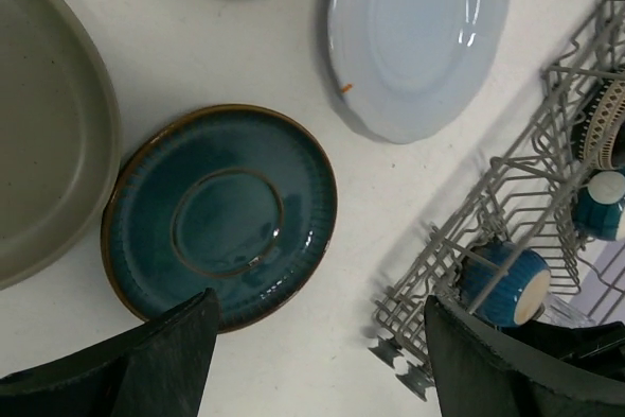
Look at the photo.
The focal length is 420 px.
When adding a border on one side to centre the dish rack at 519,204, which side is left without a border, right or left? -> left
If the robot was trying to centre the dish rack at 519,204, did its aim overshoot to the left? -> yes
